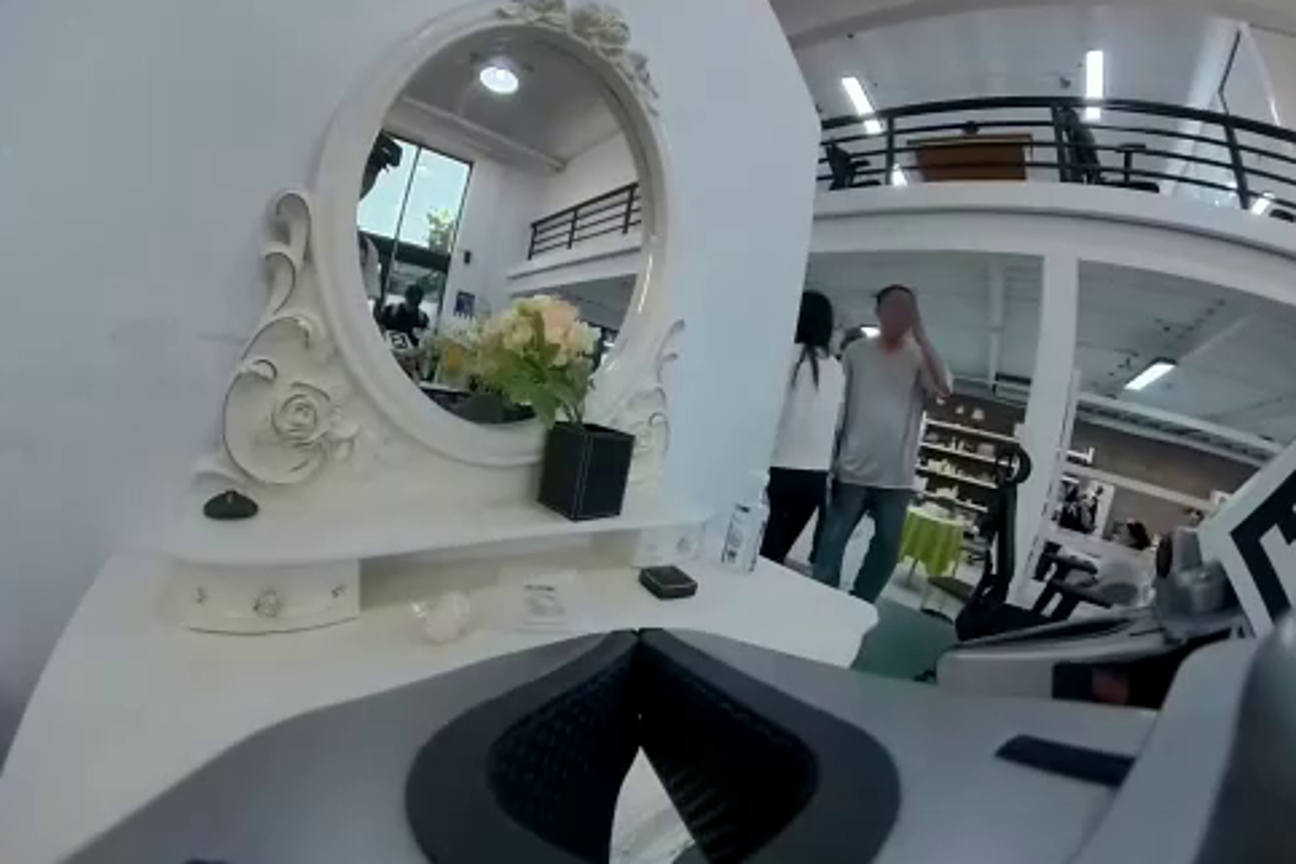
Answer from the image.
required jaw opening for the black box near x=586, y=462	11.8 cm
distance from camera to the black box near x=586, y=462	50.9 cm
